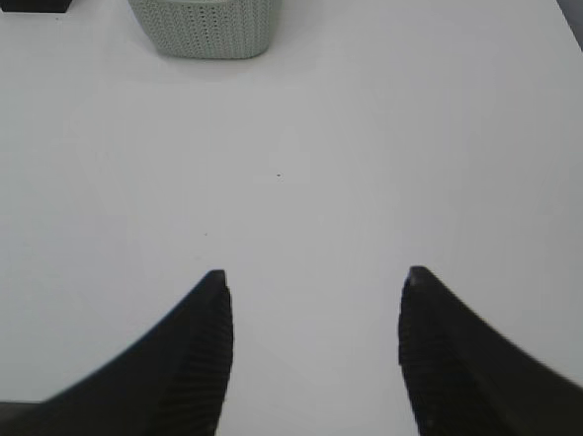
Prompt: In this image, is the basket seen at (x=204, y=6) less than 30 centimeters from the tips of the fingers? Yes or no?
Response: No

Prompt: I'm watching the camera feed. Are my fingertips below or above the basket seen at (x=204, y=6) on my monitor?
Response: Below

